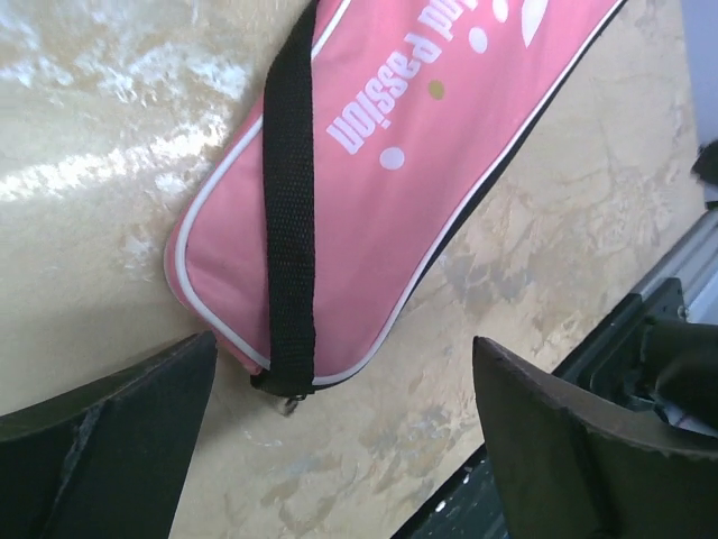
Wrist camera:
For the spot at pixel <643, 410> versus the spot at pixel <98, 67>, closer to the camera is the spot at pixel <98, 67>.
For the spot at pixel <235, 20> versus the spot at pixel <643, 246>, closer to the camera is the spot at pixel <235, 20>.
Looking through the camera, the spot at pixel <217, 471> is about 7.0 inches away.
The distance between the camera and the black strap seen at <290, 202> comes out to 6.2 inches.
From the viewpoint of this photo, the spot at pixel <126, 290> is 6.2 inches away.
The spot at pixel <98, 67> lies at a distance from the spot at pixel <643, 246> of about 17.8 inches.
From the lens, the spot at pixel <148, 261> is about 6.3 inches away.
